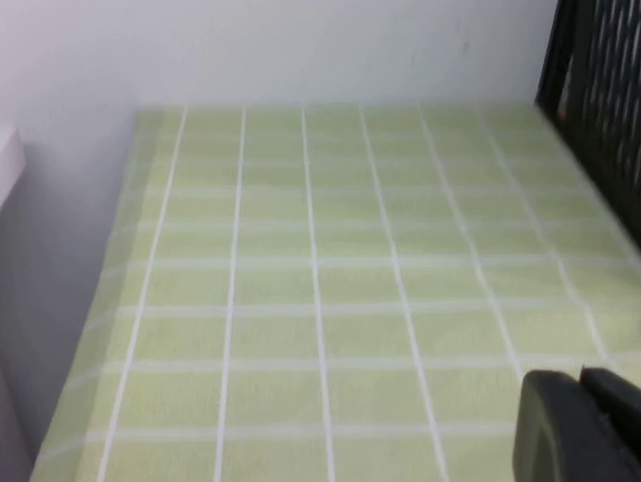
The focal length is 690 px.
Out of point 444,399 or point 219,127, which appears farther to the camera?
point 219,127

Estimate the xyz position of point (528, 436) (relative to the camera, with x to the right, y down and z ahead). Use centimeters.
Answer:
(3.2, 3.0, 10.9)

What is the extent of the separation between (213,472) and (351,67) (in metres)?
0.382

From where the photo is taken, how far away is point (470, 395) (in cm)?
33.4

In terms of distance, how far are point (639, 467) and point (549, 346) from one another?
0.963 feet

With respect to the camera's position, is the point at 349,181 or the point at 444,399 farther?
the point at 349,181

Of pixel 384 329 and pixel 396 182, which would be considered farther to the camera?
pixel 396 182

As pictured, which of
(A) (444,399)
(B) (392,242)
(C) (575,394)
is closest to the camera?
(C) (575,394)

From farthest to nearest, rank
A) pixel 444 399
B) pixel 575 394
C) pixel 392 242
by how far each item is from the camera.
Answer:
pixel 392 242 > pixel 444 399 > pixel 575 394

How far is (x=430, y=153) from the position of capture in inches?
20.91

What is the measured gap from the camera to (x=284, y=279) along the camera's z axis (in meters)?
0.402

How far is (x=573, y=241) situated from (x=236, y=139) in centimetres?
25.7

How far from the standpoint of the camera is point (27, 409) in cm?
76.9

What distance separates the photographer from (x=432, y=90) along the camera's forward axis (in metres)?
0.600

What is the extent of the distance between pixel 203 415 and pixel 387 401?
0.086 meters

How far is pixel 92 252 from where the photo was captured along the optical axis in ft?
2.163

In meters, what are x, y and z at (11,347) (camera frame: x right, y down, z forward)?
(-0.318, 0.110, 0.716)

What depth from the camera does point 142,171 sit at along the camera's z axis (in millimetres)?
495

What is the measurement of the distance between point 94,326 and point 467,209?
0.819ft

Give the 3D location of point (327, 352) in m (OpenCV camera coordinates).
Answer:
(0.004, 0.057, 0.354)

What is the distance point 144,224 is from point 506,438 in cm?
25.4

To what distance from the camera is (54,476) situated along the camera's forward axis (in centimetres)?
29.1

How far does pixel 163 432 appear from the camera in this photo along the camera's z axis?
1.019 ft
